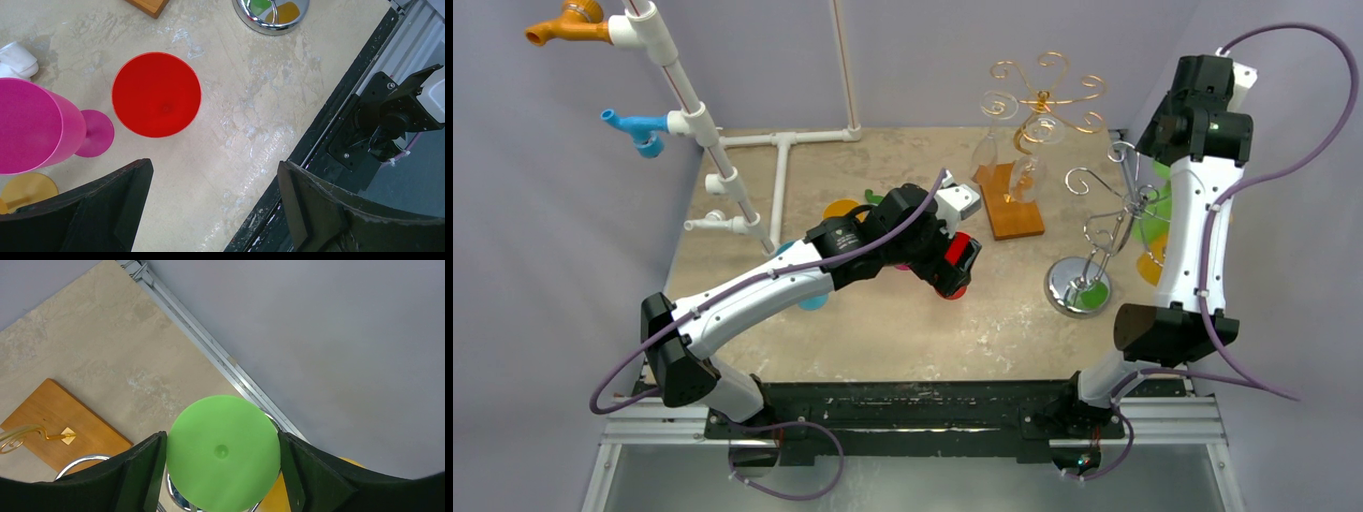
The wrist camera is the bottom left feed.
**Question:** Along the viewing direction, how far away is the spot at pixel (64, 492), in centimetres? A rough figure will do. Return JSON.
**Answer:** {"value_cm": 5}

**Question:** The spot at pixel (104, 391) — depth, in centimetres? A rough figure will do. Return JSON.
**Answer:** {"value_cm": 47}

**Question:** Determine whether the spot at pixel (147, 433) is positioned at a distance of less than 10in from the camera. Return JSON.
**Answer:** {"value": false}

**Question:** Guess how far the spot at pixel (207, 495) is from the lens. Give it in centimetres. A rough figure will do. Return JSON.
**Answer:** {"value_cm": 14}

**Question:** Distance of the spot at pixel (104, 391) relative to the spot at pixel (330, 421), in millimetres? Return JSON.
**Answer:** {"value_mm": 445}

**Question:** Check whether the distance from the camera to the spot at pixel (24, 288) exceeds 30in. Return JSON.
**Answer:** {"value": false}

